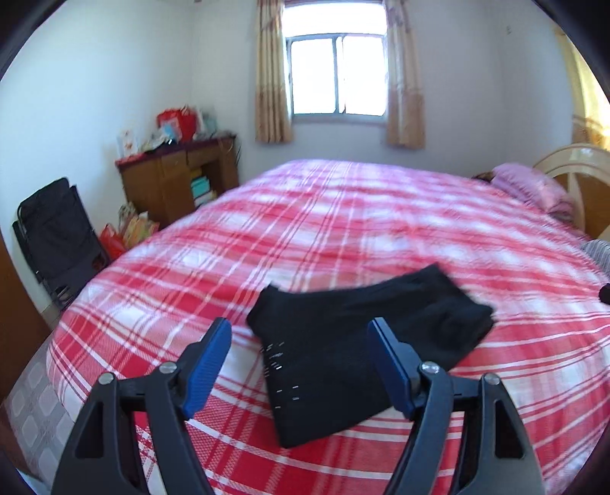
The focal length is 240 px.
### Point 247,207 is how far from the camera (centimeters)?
About 56 cm

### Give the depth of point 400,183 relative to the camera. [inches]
About 34 in

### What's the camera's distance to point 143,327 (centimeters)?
About 23 cm

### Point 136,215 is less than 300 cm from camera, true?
Yes

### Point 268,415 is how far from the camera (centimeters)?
About 17 cm

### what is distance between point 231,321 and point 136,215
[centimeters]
About 173 cm

